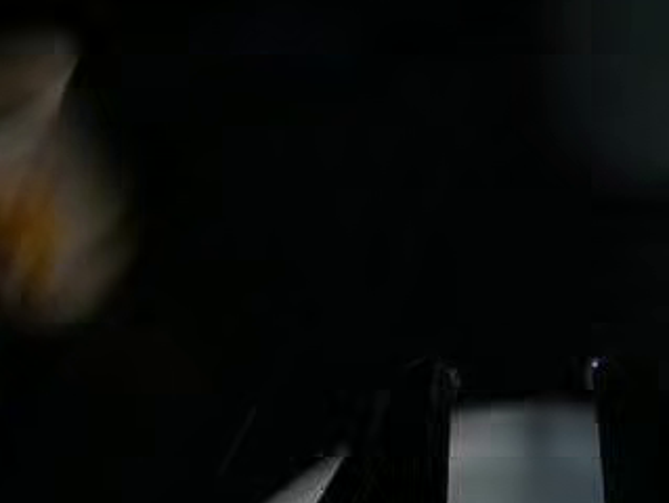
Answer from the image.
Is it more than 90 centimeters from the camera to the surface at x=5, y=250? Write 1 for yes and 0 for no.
0
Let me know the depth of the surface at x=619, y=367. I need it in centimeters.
It's about 9.7 centimeters away.
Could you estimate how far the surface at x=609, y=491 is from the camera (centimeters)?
Somewhere near 8.7 centimeters.
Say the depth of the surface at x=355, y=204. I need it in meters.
About 0.384 meters.
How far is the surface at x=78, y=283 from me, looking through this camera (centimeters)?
It's roughly 36.8 centimeters from the lens.
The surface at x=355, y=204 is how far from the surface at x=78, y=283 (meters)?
It's about 0.120 meters.
